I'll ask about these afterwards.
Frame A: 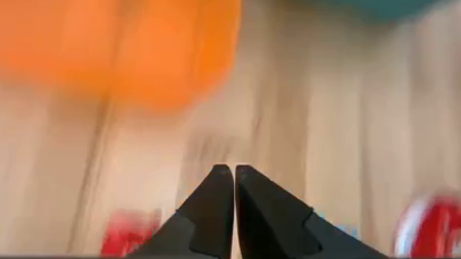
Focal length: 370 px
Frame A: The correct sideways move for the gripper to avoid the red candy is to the left.
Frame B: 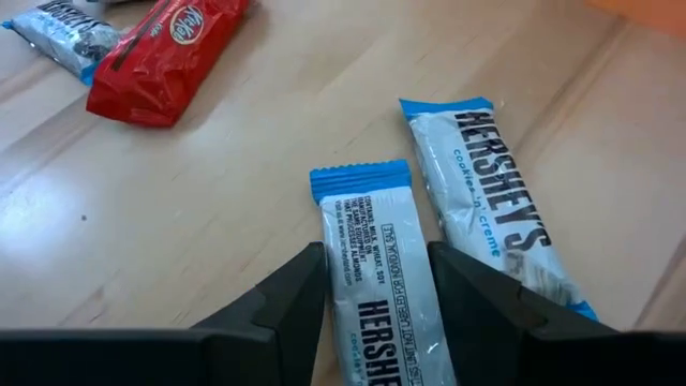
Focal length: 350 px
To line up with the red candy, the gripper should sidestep left.
